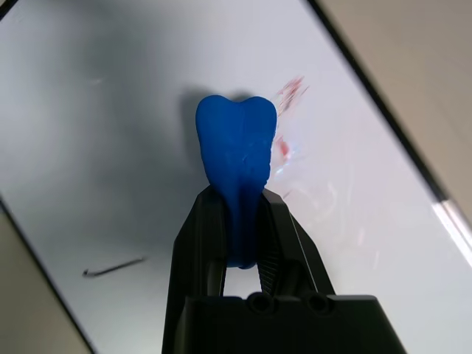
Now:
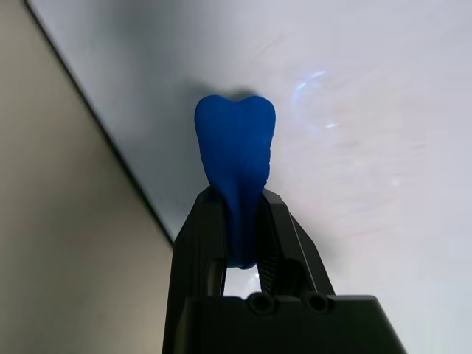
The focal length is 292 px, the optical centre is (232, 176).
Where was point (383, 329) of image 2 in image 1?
on the gripper
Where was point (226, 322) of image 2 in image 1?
on the gripper
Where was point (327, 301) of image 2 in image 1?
on the gripper
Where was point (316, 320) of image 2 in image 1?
on the gripper
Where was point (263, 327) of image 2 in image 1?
on the gripper
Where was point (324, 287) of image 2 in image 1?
on the gripper
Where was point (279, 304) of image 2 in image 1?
on the gripper
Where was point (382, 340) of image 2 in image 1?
on the gripper
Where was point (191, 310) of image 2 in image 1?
on the gripper
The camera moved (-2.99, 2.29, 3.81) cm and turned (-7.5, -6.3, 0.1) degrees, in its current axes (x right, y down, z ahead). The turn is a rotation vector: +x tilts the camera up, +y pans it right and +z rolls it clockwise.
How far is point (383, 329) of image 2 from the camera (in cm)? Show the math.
Match in image 1: it moves with the camera, so can't triangulate
Estimated depth ≈ 6.3 cm
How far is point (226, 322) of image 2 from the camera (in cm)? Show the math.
Match in image 1: it moves with the camera, so can't triangulate
Estimated depth ≈ 6.0 cm
